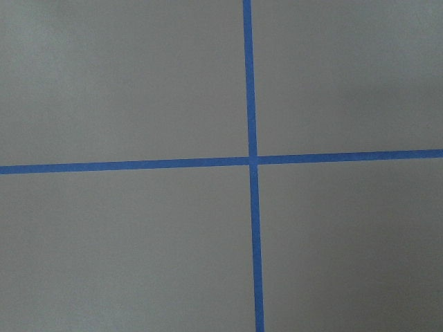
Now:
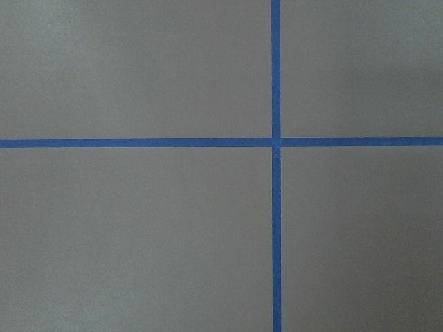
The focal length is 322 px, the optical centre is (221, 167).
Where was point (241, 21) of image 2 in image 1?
[215, 47]
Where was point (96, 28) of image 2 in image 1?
[80, 58]
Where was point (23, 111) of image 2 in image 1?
[13, 139]
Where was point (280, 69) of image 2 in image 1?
[254, 91]
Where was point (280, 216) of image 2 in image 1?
[259, 231]
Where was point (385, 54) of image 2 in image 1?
[353, 73]
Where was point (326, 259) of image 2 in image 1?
[305, 271]
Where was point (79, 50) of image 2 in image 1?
[65, 80]
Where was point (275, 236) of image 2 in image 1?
[255, 251]
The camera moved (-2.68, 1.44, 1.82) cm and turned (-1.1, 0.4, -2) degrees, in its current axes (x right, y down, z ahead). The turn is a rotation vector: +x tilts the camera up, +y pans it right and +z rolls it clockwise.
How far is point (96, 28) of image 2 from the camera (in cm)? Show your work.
Same point in image 1: (80, 58)
Lens distortion: small
Corrected for the turn = (80, 58) rotated by (1.1, -0.4, 2) degrees = (80, 46)
Shift in y = 46 − 28 = 18 px
Pixels from centre = 46 − 167 = -121 px
Depth = (focal length × move down − pixels from centre × move ahead) / shift = (322 × 1.44 − (-121) × 1.82) / 18 = (463.68 − (-220.22)) / 18 = 683.9 / 18 = 38.0 cm
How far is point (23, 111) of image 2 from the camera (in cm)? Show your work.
Same point in image 1: (13, 139)
Lens distortion: small
Corrected for the turn = (13, 139) rotated by (1.1, -0.4, 2) degrees = (11, 125)
Shift in y = 125 − 111 = 14 px
Pixels from centre = 125 − 167 = -42 px
Depth = (focal length × move down − pixels from centre × move ahead) / shift = (322 × 1.44 − (-42) × 1.82) / 14 = (463.68 − (-76.44)) / 14 = 540.12 / 14 = 38.6 cm
